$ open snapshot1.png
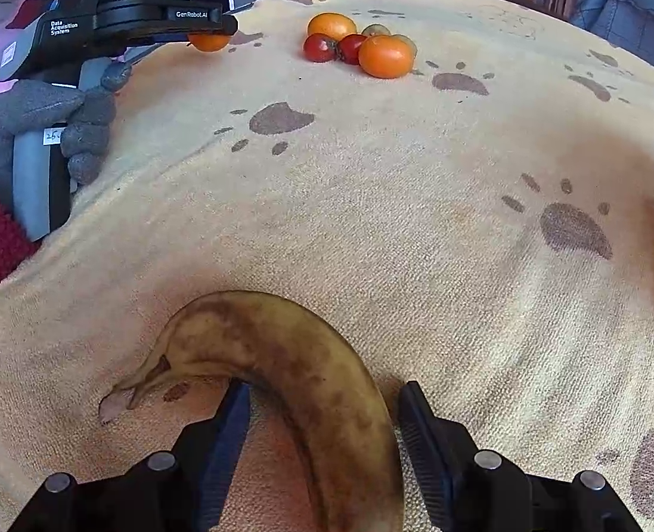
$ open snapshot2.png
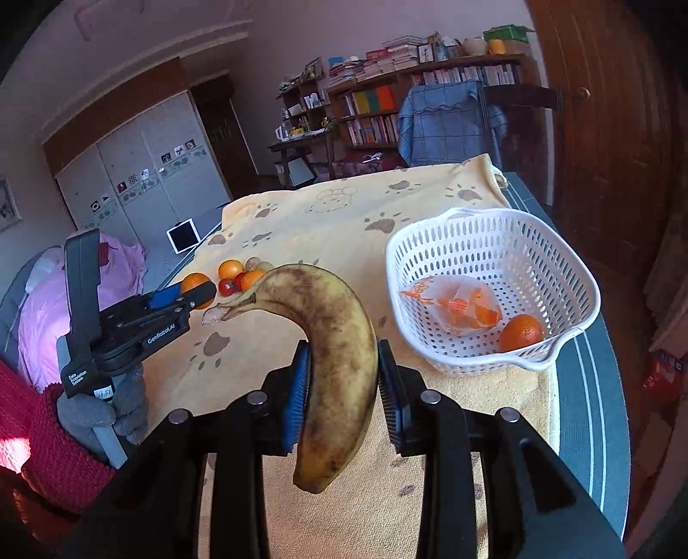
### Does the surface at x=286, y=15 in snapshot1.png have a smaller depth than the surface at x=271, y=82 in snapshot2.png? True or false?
true

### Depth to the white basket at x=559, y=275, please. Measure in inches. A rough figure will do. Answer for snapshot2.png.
approx. 7in

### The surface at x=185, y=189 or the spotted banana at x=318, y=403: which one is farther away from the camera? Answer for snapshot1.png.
the surface at x=185, y=189

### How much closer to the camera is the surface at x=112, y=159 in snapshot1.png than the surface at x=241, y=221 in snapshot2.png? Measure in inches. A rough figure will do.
15in

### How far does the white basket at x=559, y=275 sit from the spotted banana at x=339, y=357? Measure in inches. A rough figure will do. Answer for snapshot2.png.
approx. 8in

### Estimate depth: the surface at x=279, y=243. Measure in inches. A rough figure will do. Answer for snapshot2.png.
approx. 17in

